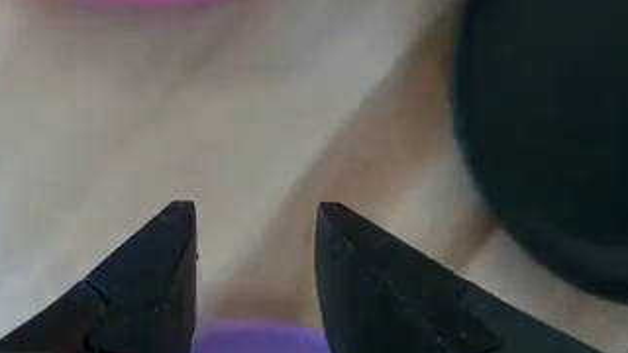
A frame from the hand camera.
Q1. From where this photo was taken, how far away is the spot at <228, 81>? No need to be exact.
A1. 28cm

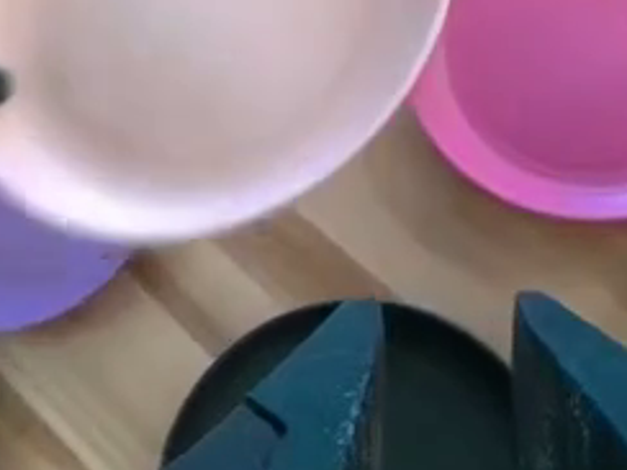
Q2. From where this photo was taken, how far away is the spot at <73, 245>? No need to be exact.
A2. 48cm

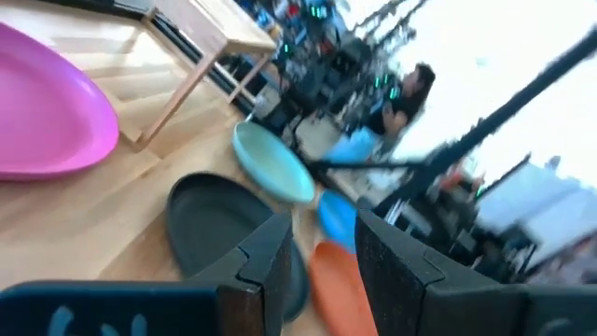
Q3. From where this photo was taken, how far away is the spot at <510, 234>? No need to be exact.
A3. 72cm

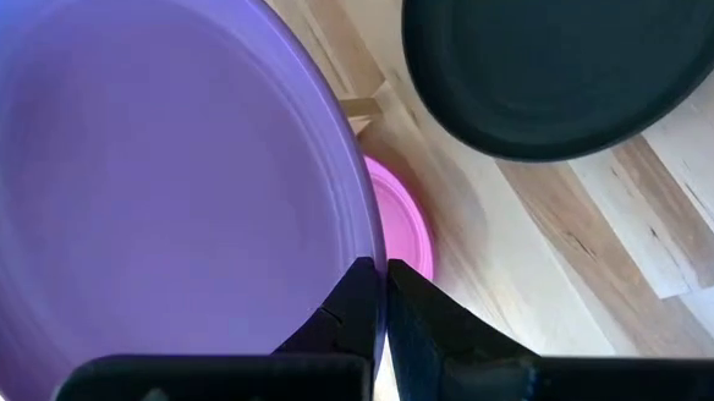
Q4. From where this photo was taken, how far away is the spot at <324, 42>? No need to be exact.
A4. 41cm

